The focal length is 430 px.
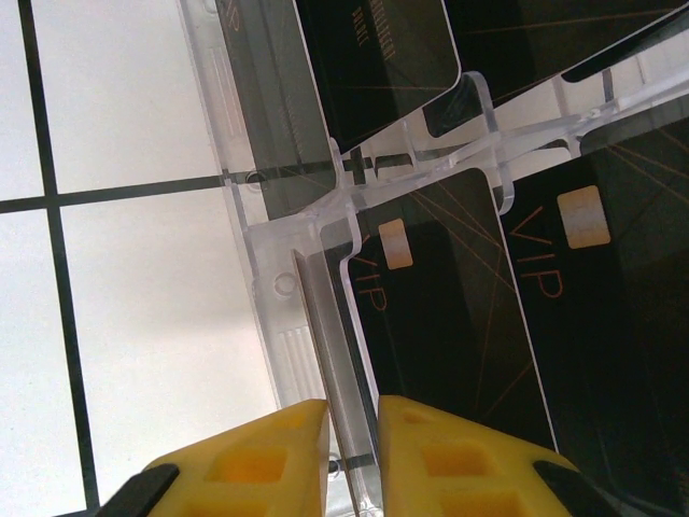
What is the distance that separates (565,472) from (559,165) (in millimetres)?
53

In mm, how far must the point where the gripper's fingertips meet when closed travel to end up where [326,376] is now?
44

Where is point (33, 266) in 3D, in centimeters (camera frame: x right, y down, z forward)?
(-9.8, 0.1, 13.3)

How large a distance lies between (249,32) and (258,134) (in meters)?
0.028

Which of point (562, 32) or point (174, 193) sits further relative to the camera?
point (174, 193)

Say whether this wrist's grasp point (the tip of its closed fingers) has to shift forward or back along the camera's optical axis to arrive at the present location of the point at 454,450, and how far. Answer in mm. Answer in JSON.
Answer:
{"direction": "back", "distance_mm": 22}

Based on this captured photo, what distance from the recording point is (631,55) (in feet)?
0.228

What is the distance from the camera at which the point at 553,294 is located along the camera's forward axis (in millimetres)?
87

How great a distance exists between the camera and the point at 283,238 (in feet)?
0.450

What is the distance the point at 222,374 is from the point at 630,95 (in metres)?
0.129

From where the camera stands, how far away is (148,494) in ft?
0.187

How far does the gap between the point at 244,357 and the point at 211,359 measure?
0.035 feet

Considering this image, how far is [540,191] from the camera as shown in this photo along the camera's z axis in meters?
0.084

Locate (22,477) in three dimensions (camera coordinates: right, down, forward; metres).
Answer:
(-0.099, 0.066, 0.130)

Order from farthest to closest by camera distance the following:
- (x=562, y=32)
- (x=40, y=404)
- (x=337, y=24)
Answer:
(x=40, y=404) > (x=337, y=24) > (x=562, y=32)

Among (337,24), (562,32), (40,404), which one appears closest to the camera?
(562,32)

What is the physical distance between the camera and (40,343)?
0.434 ft

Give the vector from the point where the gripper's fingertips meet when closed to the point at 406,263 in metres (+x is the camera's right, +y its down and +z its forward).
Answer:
(0.012, -0.034, 0.003)

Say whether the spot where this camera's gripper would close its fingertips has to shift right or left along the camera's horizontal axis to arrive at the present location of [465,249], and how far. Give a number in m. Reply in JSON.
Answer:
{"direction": "right", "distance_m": 0.022}

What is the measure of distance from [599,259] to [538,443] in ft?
0.118

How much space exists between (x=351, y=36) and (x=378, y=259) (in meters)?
0.051

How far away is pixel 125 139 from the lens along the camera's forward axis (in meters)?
0.138

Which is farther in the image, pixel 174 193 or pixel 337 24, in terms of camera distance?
pixel 174 193

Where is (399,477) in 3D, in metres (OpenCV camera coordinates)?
(0.008, 0.031, 0.061)

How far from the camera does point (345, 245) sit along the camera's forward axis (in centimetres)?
10.8

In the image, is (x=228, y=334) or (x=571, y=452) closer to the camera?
(x=571, y=452)

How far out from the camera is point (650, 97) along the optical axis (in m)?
0.070
